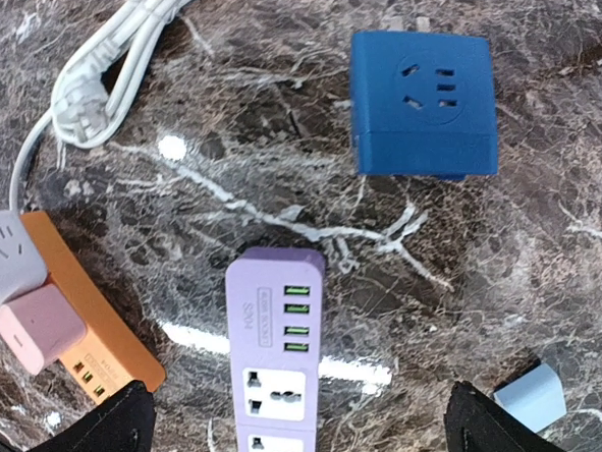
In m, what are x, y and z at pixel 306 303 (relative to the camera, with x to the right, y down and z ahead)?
(0.003, 0.038, 0.169)

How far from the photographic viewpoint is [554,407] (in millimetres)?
167

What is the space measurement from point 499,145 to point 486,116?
69 millimetres

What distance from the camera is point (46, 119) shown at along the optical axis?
19.8cm

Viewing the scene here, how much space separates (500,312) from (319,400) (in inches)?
5.09

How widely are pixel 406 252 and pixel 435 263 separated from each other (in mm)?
18

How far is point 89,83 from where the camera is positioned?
164 millimetres

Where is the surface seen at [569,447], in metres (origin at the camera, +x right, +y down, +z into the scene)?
(0.232, 0.190, 0.196)

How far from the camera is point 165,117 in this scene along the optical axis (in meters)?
0.195

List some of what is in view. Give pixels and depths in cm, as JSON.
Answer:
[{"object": "dark-blue cube socket", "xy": [422, 102], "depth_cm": 12.4}, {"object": "purple power strip", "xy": [274, 361], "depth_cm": 17.6}, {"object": "small pale-blue plug", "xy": [531, 397], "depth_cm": 17.0}]

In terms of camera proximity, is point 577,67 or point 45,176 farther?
point 45,176

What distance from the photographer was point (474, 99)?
0.121m

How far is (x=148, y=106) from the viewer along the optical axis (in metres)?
0.195

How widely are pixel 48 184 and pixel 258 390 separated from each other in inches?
8.10

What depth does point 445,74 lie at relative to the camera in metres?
0.124

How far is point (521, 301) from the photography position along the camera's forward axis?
187mm

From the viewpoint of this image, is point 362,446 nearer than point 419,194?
No
